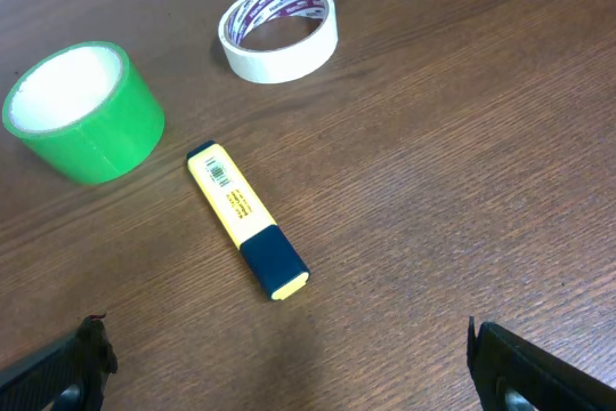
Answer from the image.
### Suppose a robot must pull the green roll, not push it, so it ends up further off-centre in the image. Which side of the green roll should the gripper hold, left or right?
(A) left
(B) right
A

### Which direction, right or left, would a camera pan that heads away from the green roll?
(A) right
(B) left
A

